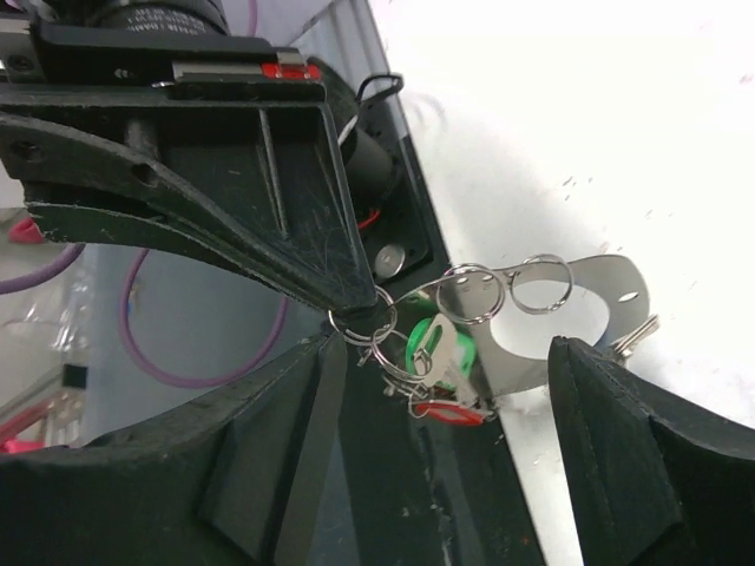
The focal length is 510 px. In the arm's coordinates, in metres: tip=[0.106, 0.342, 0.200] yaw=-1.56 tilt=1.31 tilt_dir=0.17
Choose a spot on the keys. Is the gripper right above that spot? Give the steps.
Keys: pixel (432, 344)
Spot straight below the gripper: (615, 420)
Error right in the image ≈ -0.024 m
Error up in the image ≈ 0.010 m
Image right, in the arm's axes = (cos(yaw), sin(yaw)) = (cos(-1.56), sin(-1.56)) = (0.011, -1.000)
Image up, in the arm's axes = (-sin(yaw), cos(yaw)) = (1.000, 0.011)
Move = error right · image right + error up · image up = -0.024 · (0.011, -1.000) + 0.010 · (1.000, 0.011) = (0.010, 0.024) m
Goal = tip + move = (0.106, 0.342) + (0.010, 0.024) = (0.116, 0.366) m
Length of the move = √(0.010² + 0.024²) = 0.026 m
Lined up (within 0.02 m)? 0.026 ≥ 0.02, so no
